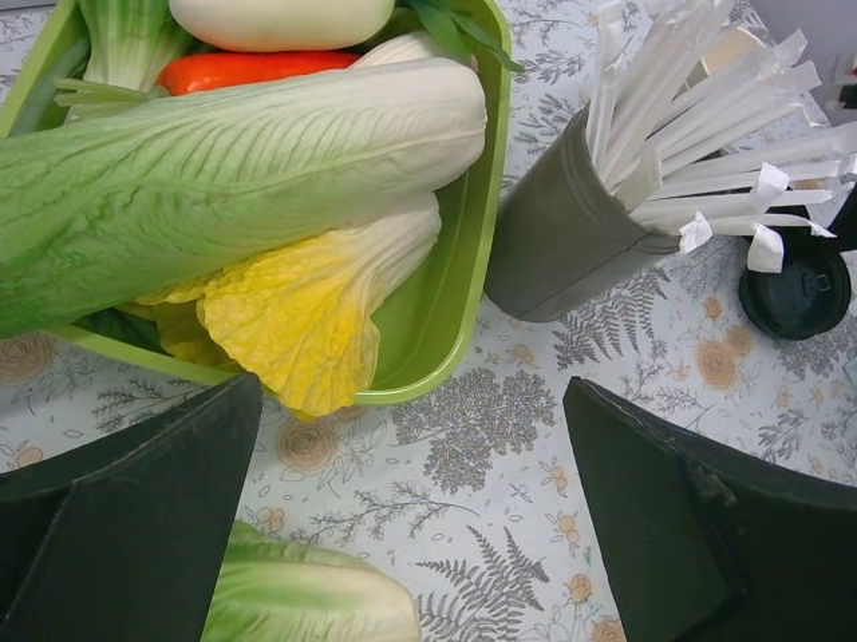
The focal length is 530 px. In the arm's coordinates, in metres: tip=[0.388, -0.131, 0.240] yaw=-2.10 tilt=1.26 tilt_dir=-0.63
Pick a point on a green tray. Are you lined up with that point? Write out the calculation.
Green tray: pixel (443, 321)
Spot straight below the gripper: (315, 465)
Error right in the image ≈ 0.069 m
Error up in the image ≈ 0.088 m
Image right, in the arm's axes = (cos(yaw), sin(yaw)) = (cos(-2.10), sin(-2.10)) = (-0.505, -0.863)
Image up, in the arm's axes = (-sin(yaw), cos(yaw)) = (0.863, -0.505)
Move = error right · image right + error up · image up = 0.069 · (-0.505, -0.863) + 0.088 · (0.863, -0.505) = (0.041, -0.104) m
Target = tip + move = (0.388, -0.131) + (0.041, -0.104) = (0.429, -0.235) m
Length of the move = √(0.041² + (-0.104)²) = 0.112 m
Lined up (within 0.02 m)? 0.112 ≥ 0.02, so no
